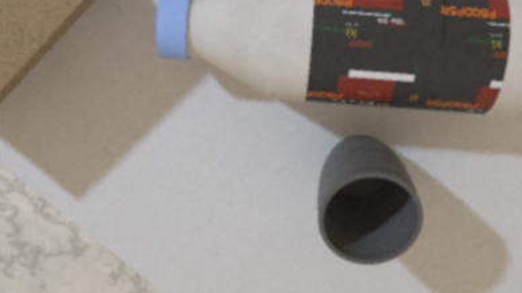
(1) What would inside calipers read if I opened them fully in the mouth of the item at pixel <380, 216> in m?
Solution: 0.046 meters
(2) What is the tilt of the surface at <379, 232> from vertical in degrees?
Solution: 3°
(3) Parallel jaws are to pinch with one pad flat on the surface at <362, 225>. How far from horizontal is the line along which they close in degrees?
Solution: 5°
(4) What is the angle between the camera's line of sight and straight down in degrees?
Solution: 23°
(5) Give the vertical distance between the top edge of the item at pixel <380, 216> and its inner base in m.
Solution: 0.061 meters
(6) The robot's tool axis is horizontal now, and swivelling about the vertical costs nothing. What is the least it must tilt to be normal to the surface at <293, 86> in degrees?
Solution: 55°
